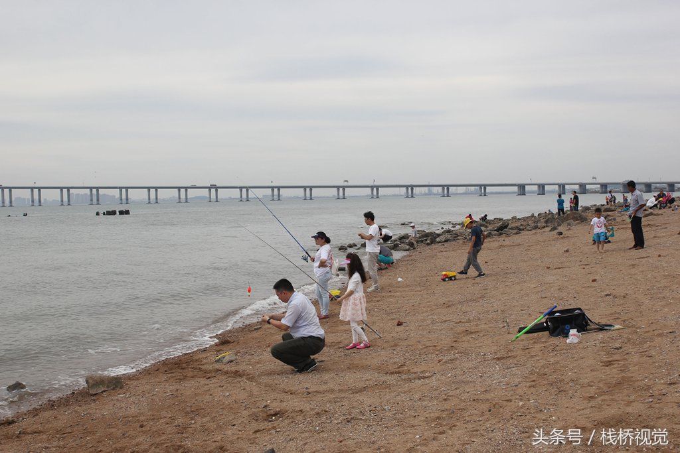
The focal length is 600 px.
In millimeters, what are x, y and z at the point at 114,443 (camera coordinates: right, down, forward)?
(-2448, 2358, 6465)

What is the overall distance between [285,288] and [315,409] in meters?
1.85

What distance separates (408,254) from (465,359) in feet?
59.9

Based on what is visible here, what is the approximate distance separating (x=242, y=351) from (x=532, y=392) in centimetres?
562

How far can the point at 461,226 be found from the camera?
47.4m

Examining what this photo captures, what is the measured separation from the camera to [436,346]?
27.2 feet

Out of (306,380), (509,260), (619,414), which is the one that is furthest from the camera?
(509,260)

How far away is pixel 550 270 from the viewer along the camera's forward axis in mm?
13781

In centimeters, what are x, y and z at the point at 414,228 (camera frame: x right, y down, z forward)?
(395, 11, 3178)

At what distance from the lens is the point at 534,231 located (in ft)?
93.3

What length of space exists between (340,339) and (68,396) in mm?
4187

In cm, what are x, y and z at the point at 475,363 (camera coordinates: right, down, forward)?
(162, 164, 709)

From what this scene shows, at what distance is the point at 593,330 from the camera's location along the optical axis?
24.4ft

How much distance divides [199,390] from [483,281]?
771cm

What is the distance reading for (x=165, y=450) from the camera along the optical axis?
604 cm

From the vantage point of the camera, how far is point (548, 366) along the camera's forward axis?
6.44 metres

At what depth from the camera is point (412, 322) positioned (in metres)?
10.3

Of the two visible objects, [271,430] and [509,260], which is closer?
[271,430]

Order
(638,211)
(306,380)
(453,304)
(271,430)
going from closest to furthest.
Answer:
(271,430) → (306,380) → (453,304) → (638,211)

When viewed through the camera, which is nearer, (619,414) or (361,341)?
(619,414)

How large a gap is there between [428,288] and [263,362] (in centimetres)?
594

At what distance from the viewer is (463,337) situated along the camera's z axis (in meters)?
8.55
